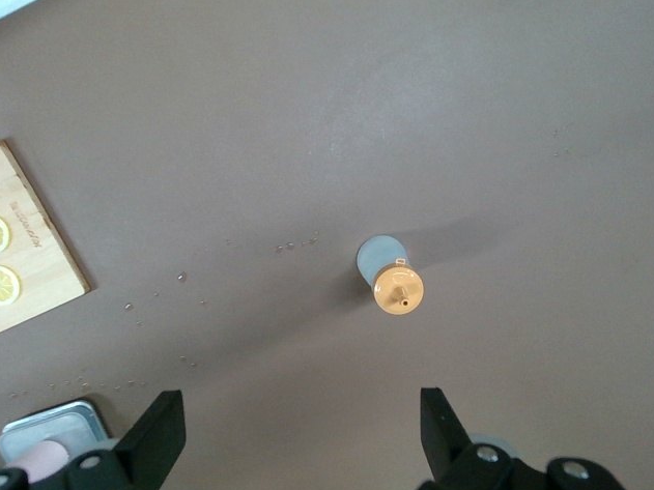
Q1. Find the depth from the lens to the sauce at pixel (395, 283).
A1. It's about 0.423 meters away.

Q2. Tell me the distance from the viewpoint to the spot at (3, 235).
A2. About 0.567 meters.

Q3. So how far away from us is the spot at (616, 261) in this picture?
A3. Around 0.579 meters.

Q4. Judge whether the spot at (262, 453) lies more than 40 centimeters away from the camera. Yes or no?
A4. yes

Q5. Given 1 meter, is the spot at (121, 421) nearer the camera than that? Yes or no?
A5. yes

